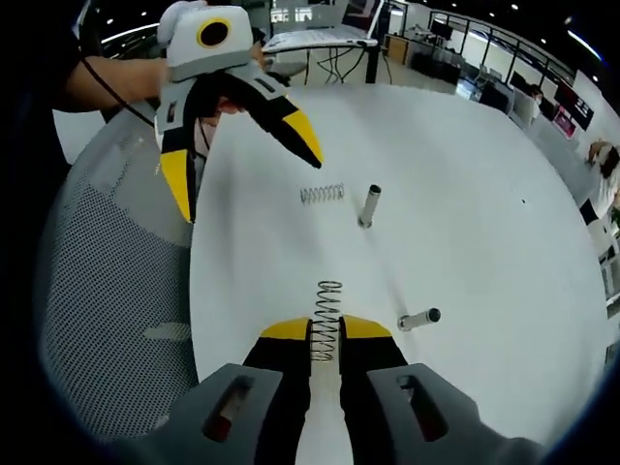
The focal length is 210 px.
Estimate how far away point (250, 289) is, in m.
0.191
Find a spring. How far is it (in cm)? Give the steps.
Pixel: (327, 193)
Endpoints: (301, 197), (344, 190)
Apparent span = √((344 − 301)² + (197 − 190)²) = 44 px
Physical span ≈ 5.4 cm
Distance = focal length × physical span / apparent span = 210 × 5.4 / 44 = 25.8 cm
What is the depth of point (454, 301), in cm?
18.0
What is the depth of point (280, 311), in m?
0.180
